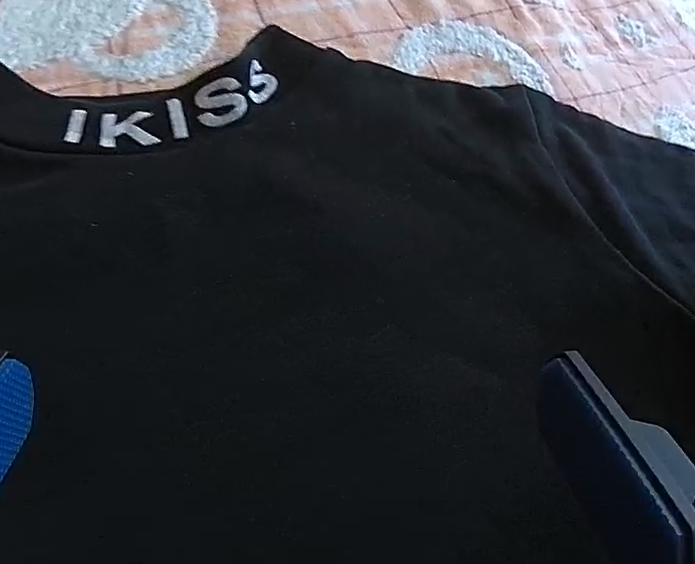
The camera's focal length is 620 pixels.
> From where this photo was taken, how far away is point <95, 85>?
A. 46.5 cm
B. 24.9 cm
B
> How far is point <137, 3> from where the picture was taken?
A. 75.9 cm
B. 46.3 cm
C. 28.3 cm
C
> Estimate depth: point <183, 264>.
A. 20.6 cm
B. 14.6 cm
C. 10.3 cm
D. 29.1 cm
A
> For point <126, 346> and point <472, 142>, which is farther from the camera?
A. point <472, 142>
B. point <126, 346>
A
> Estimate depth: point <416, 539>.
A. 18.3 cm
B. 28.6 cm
A
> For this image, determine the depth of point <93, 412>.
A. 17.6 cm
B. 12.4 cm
A
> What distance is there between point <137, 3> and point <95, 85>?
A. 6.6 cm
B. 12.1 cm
A
